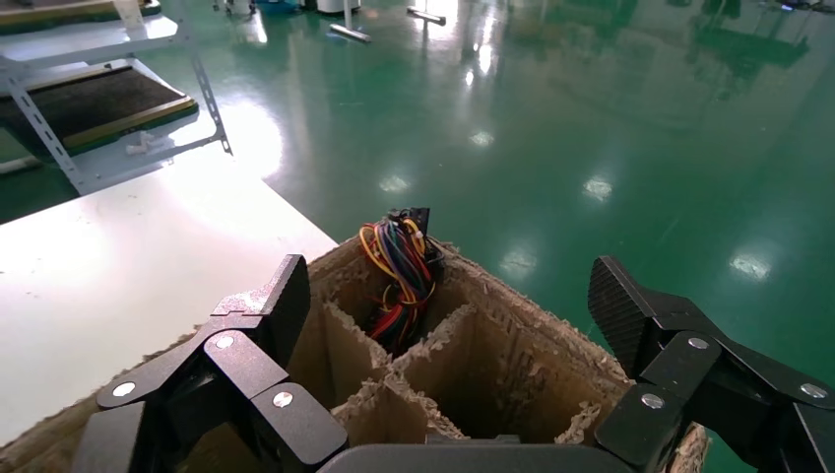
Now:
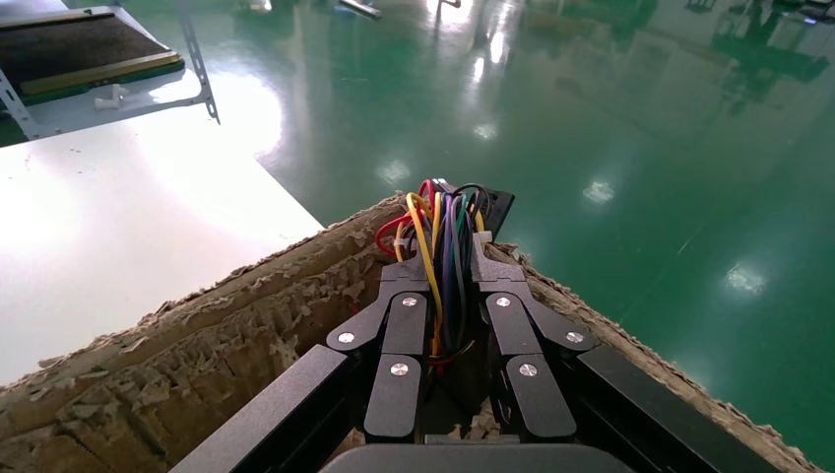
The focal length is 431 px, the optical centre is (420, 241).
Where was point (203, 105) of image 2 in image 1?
[218, 143]
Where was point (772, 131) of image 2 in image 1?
[752, 118]
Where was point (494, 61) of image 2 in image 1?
[483, 74]
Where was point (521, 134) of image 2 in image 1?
[511, 141]
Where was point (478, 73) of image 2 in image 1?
[467, 87]
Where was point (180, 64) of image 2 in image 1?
[195, 107]
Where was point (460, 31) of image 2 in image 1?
[446, 48]
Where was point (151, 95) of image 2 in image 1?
[172, 137]
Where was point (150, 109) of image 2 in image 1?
[174, 151]
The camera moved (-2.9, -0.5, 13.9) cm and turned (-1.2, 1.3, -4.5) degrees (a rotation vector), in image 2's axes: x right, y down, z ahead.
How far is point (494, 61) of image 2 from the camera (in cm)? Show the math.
In image 1: (483, 74)
Lens distortion: small
With the camera's turn undone = (483, 74) rotated by (1.2, -1.3, 4.5) degrees = (487, 69)
Disparity in y = 69 - 61 = 8 px, too small to triangulate
Depth ~ 288.9 cm
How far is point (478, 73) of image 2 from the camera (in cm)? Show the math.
In image 1: (467, 87)
Lens distortion: small
With the camera's turn undone = (467, 87) rotated by (1.2, -1.3, 4.5) degrees = (470, 81)
Disparity in x = 470 - 478 = -8 px, too small to triangulate
Depth ~ 272.4 cm
